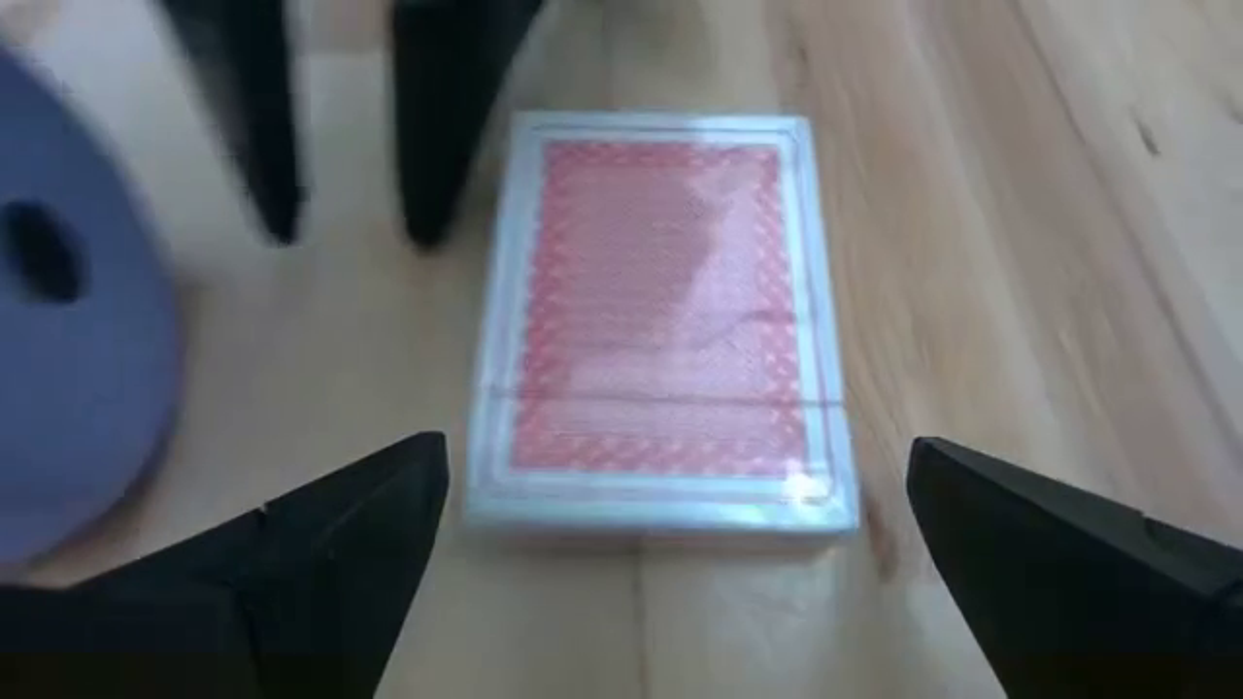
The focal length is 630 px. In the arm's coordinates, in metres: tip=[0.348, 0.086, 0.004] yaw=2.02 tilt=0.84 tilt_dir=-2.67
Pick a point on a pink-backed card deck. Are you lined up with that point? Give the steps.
Pink-backed card deck: at (663, 319)
Spot straight below the gripper: (682, 460)
Gap right in the image: about -0.004 m
Gap up in the image: about 0.027 m
Image right, in the arm's axes = (cos(yaw), sin(yaw)) = (cos(2.02), sin(2.02)) = (-0.434, 0.901)
Image up, in the arm's axes = (-sin(yaw), cos(yaw)) = (-0.901, -0.434)
Move = gap right * image right + gap up * image up = -0.004 * (-0.434, 0.901) + 0.027 * (-0.901, -0.434) = (-0.023, -0.015) m
New position = tip + move = (0.348, 0.086) + (-0.023, -0.015) = (0.325, 0.071) m
Distance to move = sqrt((-0.023)^2 + (-0.015)^2) = 0.027 m
Lined up (within 0.02 m)? 0.027 >= 0.02, so no
